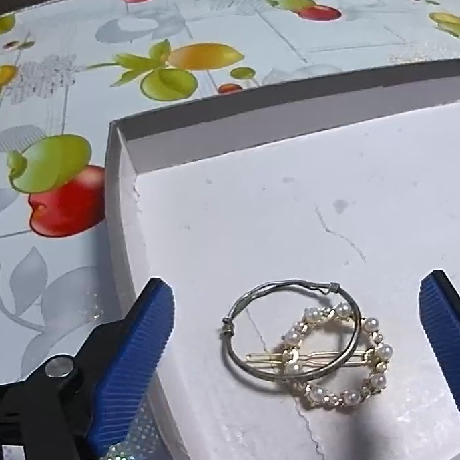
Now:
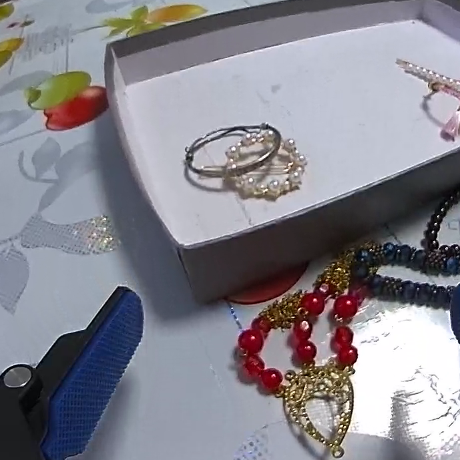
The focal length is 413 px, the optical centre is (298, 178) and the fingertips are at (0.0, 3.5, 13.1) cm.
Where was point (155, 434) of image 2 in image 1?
out of view
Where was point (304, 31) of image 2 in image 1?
[370, 109]
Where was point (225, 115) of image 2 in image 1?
[276, 251]
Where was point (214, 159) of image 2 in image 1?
[265, 339]
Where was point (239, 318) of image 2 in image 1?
out of view
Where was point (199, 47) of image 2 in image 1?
[237, 129]
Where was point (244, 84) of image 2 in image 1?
[298, 194]
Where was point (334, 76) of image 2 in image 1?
[414, 187]
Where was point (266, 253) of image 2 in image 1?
out of view
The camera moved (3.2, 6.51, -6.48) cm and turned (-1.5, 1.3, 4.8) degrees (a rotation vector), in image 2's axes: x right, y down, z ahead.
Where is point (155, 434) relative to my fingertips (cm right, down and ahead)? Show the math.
Match in image 1: out of view, so can't triangulate
Estimated depth ≈ 11.4 cm
Right of the camera ≈ -4.8 cm
Down from the camera ≈ 8.7 cm
From the fingertips = (right, down, depth) − fingertips = (-4.8, 8.7, 11.4) − (0.0, 3.5, 13.1) = (-4.8, 5.2, -1.7) cm
Between the fingers? no
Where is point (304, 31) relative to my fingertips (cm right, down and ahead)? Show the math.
Match in image 1: (370, 109)
Lens distortion: too large to triangulate
Estimated depth ≈ 31.5 cm
Right of the camera ≈ 0.5 cm
Down from the camera ≈ -11.8 cm
From the fingertips = (right, down, depth) − fingertips = (0.5, -11.8, 31.5) − (0.0, 3.5, 13.1) = (0.5, -15.3, 18.4) cm
Between the fingers? no
